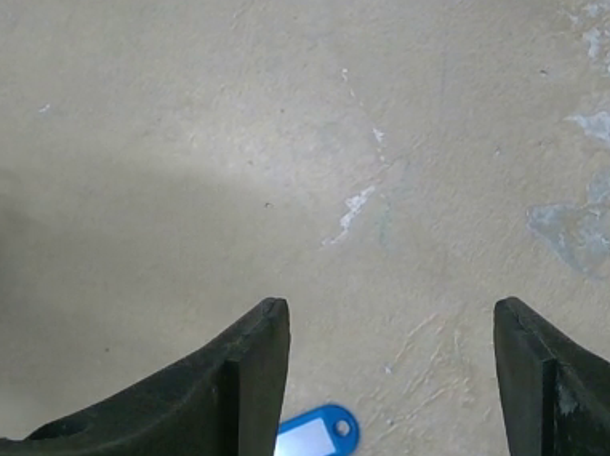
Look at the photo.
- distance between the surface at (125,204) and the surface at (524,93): 0.172 m.
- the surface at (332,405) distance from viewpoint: 0.248 m.
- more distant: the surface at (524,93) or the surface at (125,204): The surface at (125,204).
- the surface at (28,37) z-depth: 0.302 m.
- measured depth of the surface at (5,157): 0.308 m.
